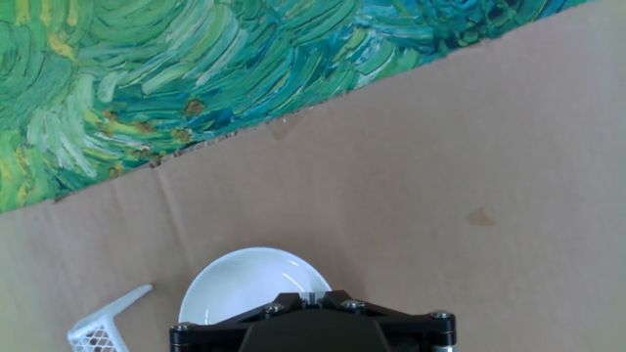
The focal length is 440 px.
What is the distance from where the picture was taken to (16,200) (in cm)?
30.5

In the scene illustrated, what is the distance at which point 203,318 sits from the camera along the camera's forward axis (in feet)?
0.895

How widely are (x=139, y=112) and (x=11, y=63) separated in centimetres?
9.8

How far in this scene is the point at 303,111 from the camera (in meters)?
0.292

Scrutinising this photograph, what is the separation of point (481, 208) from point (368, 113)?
9.6cm

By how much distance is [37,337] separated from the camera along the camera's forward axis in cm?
30.4

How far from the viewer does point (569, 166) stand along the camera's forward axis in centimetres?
28.4

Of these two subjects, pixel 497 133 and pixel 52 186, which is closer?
pixel 497 133

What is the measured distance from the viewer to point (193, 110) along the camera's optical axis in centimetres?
29.9

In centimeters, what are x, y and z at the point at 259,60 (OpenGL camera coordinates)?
(-3.8, 8.2, -29.5)

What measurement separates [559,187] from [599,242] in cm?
4.3

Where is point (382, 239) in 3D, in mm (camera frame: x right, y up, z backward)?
(43, -37, -291)

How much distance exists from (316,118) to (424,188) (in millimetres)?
85

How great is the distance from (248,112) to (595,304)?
0.846 ft

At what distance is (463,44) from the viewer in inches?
11.35

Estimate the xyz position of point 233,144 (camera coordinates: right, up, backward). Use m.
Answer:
(-0.056, 0.026, -0.295)

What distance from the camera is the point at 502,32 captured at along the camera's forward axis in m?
0.287

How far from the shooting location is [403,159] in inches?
11.40

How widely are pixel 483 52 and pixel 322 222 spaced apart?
0.497 ft
